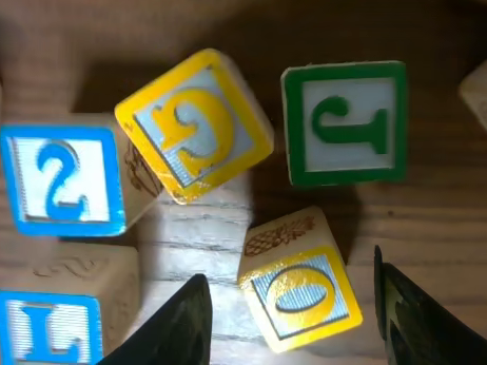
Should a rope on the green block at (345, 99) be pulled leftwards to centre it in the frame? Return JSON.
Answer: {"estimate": "yes"}
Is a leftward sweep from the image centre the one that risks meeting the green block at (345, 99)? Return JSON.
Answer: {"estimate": "no"}
